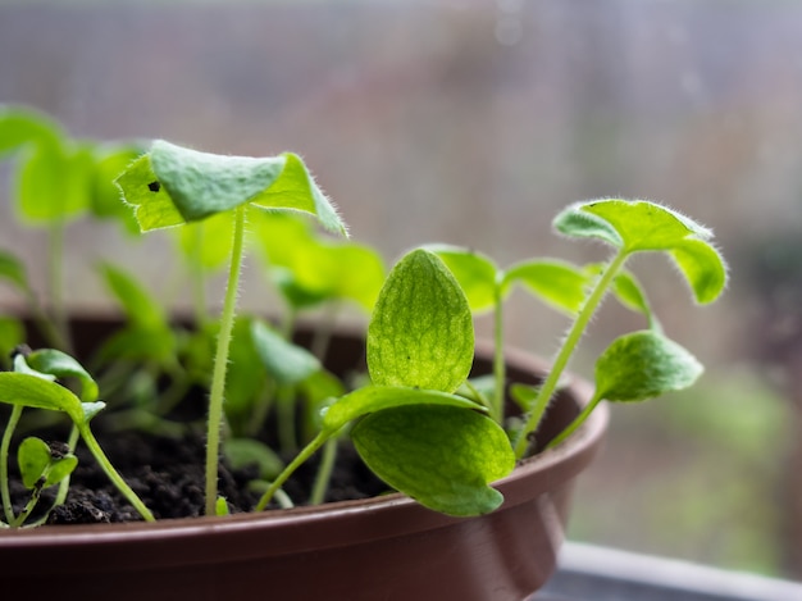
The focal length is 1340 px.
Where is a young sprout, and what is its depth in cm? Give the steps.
Pixel: (212, 195)
Edges: (214, 513), (219, 156)
Apparent size = √((219 - 214)² + (513 - 156)²) = 357 px
True size ≈ 7.7 cm
Distance from the camera = focal length × true size / apparent size = 1340 × 7.7 / 357 = 28.9 cm
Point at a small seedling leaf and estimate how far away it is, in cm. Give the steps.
Pixel: (437, 456)
Edges: (352, 431), (506, 474)
Apparent size = √((506 - 352)² + (474 - 431)²) = 160 px
True size ≈ 3.8 cm
Distance from the camera = focal length × true size / apparent size = 1340 × 3.8 / 160 = 31.8 cm
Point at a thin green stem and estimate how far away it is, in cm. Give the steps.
Pixel: (223, 359)
Edges: (208, 513), (241, 205)
Apparent size = √((241 - 208)² + (513 - 205)²) = 310 px
True size ≈ 7.9 cm
Distance from the camera = focal length × true size / apparent size = 1340 × 7.9 / 310 = 34.1 cm
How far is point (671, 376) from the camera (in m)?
0.35
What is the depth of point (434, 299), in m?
0.32
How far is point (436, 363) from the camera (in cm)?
32.3
